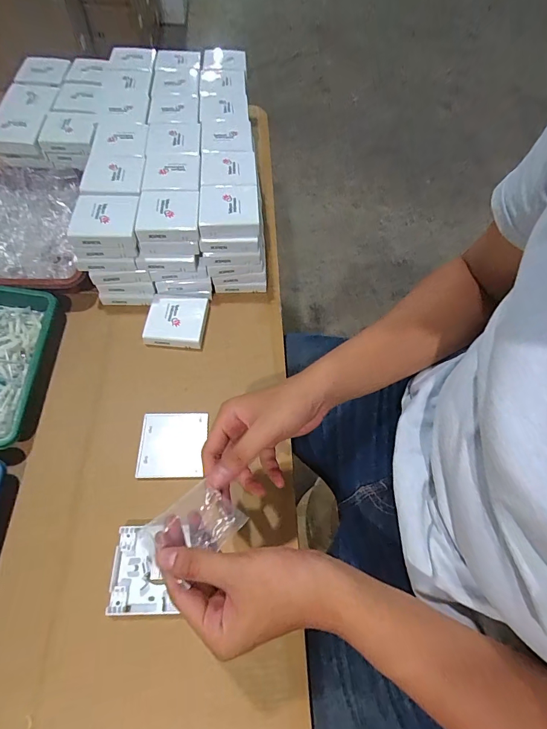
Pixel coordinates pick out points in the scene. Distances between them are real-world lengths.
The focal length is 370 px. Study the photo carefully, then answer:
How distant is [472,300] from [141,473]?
0.45m

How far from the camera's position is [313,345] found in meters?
0.58

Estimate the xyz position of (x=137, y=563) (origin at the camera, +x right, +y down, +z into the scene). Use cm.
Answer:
(-15.4, 22.6, 41.5)

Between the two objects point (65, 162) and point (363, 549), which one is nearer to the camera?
point (363, 549)

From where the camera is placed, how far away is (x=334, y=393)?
1.207 ft

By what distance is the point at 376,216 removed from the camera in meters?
1.86

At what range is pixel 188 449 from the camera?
479 millimetres

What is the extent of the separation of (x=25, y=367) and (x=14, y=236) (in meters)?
0.24

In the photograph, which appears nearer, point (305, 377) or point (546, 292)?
point (546, 292)

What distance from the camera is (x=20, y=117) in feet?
1.99

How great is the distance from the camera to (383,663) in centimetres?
25.9

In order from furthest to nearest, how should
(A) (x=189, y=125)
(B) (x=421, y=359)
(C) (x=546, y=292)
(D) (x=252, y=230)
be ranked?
(A) (x=189, y=125), (D) (x=252, y=230), (B) (x=421, y=359), (C) (x=546, y=292)

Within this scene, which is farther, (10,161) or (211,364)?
(10,161)

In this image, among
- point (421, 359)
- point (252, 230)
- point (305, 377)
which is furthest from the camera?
point (252, 230)

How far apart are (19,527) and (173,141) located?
583 mm

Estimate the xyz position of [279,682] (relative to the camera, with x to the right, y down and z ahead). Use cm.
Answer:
(0.6, 32.5, 37.4)

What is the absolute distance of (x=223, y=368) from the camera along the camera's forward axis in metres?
0.55

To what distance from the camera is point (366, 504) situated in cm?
41.8

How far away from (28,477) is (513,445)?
1.643ft

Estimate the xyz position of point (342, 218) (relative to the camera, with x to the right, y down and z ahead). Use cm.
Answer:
(34.5, -73.1, 182.6)

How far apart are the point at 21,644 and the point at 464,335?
22.70 inches

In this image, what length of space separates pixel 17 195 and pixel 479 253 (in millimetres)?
698

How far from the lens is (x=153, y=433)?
19.24 inches
